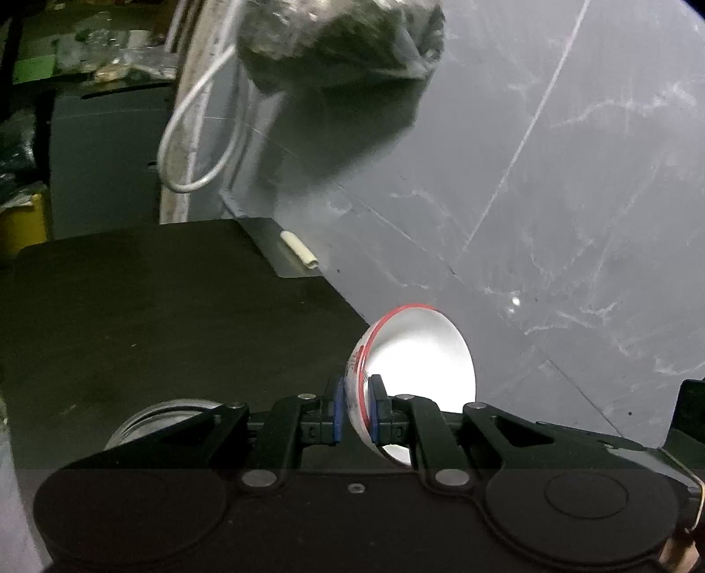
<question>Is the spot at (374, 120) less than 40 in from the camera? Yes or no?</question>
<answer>yes</answer>
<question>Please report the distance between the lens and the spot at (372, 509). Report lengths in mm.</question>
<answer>49 mm</answer>
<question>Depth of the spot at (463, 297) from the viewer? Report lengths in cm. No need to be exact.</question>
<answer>38 cm</answer>
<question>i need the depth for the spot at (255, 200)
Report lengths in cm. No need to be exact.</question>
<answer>65 cm</answer>
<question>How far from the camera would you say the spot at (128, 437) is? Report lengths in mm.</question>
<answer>202 mm</answer>
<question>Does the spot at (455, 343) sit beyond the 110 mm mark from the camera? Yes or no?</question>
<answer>yes</answer>
